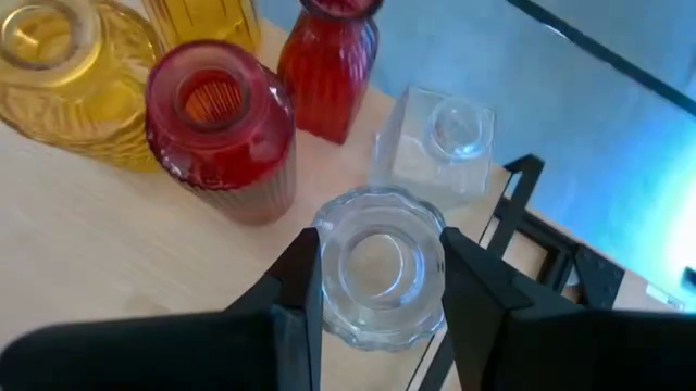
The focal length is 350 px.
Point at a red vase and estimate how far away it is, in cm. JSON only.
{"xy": [330, 49], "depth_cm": 16.4}
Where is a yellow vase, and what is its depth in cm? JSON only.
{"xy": [78, 43], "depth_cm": 12.8}
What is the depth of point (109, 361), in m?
0.036
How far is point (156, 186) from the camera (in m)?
0.213
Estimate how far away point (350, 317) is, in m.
0.099
